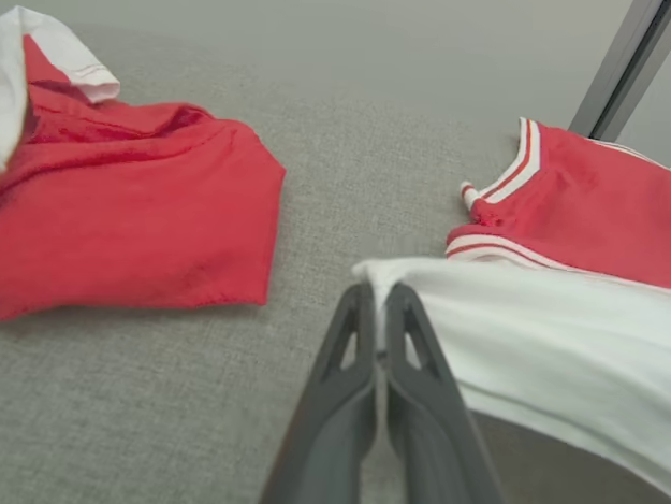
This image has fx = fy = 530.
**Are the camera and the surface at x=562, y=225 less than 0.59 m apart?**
yep

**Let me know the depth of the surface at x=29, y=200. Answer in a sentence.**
The surface at x=29, y=200 sits about 0.185 m away.

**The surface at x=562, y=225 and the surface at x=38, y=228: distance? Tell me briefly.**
Looks like 0.212 m.

